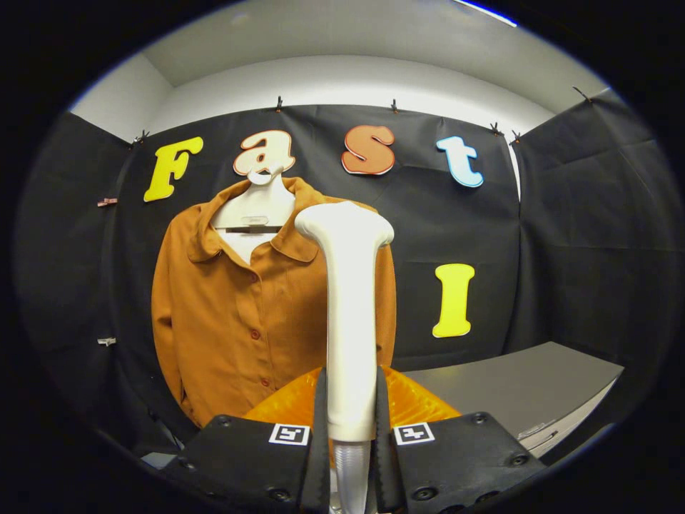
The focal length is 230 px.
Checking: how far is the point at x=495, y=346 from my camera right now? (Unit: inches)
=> 30.6 in
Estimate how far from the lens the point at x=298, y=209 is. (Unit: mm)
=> 330 mm
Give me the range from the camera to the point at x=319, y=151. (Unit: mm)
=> 801 mm
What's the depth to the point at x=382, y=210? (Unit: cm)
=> 78.4 cm
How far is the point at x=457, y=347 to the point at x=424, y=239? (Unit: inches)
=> 19.5 in
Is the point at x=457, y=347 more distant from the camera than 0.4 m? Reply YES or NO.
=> YES
